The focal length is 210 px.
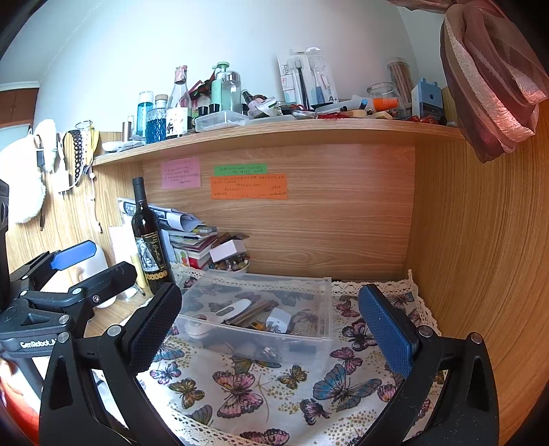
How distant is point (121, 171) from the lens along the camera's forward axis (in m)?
0.49

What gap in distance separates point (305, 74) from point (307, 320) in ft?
1.66

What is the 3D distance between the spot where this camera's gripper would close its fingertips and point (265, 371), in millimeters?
219

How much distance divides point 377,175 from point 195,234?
45.2cm

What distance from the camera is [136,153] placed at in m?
0.33

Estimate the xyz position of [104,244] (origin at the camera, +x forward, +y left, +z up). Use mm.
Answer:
(450, 453, -46)

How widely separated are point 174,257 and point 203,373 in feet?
1.02

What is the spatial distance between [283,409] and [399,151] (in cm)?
53.1

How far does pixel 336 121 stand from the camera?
235mm

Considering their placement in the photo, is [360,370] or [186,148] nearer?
[360,370]

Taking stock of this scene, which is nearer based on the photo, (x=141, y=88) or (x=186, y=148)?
(x=186, y=148)

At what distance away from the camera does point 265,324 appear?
36.7cm

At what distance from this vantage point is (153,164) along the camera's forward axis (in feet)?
1.86

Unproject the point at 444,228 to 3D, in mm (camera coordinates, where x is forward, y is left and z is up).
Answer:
(272, -302, -2)

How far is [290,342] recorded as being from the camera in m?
0.25

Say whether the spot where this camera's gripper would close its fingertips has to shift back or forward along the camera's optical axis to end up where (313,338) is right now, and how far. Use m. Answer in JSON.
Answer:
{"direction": "forward", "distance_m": 0.113}

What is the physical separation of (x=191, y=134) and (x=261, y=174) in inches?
8.94

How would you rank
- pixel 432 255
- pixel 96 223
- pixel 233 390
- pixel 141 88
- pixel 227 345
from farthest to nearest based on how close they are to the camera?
pixel 141 88 > pixel 96 223 > pixel 432 255 > pixel 227 345 > pixel 233 390

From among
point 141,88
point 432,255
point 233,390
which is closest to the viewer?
point 233,390

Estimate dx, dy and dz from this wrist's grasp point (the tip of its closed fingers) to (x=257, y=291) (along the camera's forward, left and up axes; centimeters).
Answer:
(34.4, 3.0, -11.0)

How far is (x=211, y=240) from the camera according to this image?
0.53 meters

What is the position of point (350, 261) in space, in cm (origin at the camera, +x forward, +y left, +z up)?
(50.6, -20.5, -8.8)

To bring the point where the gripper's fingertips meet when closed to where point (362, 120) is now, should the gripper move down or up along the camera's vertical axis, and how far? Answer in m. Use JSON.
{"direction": "up", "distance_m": 0.173}

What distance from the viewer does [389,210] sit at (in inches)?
17.46

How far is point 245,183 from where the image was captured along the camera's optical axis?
1.703 feet

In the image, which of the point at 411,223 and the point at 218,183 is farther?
the point at 218,183
